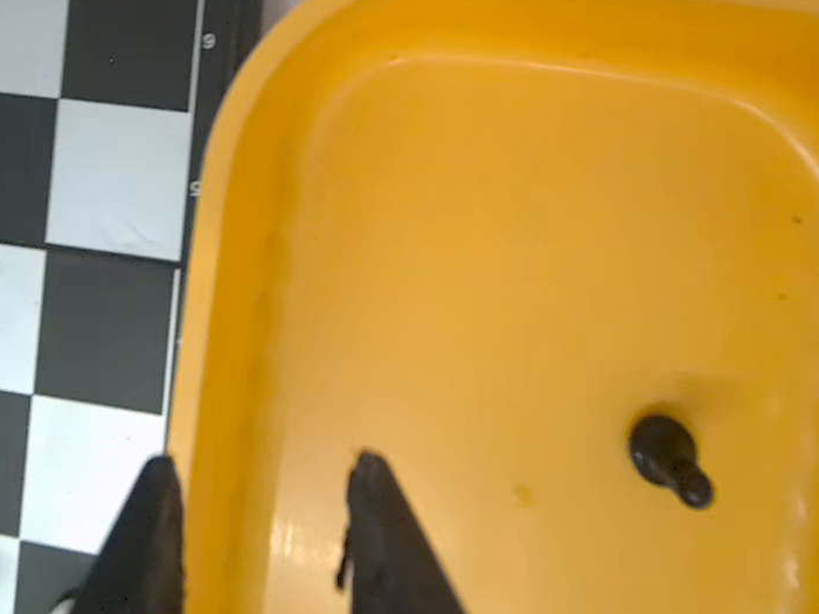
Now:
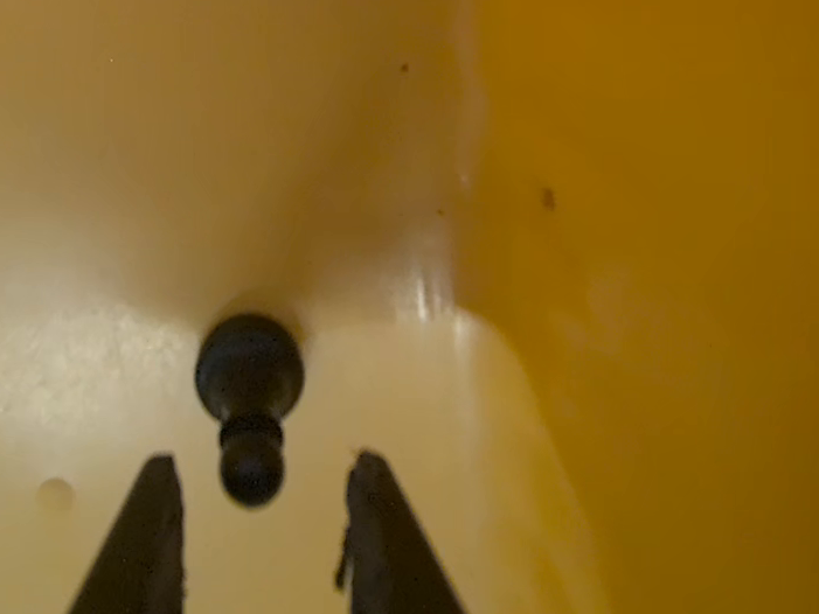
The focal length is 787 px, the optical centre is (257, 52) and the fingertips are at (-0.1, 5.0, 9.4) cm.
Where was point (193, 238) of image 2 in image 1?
[636, 365]
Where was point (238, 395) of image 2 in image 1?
[657, 451]
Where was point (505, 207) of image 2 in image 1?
out of view
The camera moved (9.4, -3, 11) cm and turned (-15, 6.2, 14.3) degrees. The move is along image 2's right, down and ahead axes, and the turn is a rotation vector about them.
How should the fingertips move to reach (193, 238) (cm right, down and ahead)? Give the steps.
Same point in image 1: (636, 365)
Lens distortion: small
With the camera's turn undone = (636, 365) rotated by (15, -6.2, -14.3) degrees = (555, 56)
Parallax in x = 555 - 193 = 362 px
Pixels from centre = 555 - 257 = 298 px
Depth = (focal length × move right - pixels from centre × move ahead) / parallax = (787 × 9.4 - 298 × 11) / 362 = (7397.8 - 3278) / 362 = 4119.8 / 362 = 11.4 cm
Right of the camera ≈ -0.9 cm
Down from the camera ≈ 2.5 cm
Offset = (right, down, depth) - fingertips = (-0.9, 2.5, 11.4) - (-0.1, 5.0, 9.4) = (-0.8, -2.5, 2.0) cm
Between the fingers? no
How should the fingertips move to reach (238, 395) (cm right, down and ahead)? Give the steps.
Same point in image 1: (657, 451)
Lens distortion: small
With the camera's turn undone = (657, 451) rotated by (15, -6.2, -14.3) degrees = (582, 122)
Parallax in x = 582 - 238 = 344 px
Pixels from centre = 582 - 257 = 325 px
Depth = (focal length × move right - pixels from centre × move ahead) / parallax = (787 × 9.4 - 325 × 11) / 344 = (7397.8 - 3575) / 344 = 3822.8 / 344 = 11.1 cm
Right of the camera ≈ -0.3 cm
Down from the camera ≈ 4.6 cm
Offset = (right, down, depth) - fingertips = (-0.3, 4.6, 11.1) - (-0.1, 5.0, 9.4) = (-0.2, -0.4, 1.7) cm
Between the fingers? no
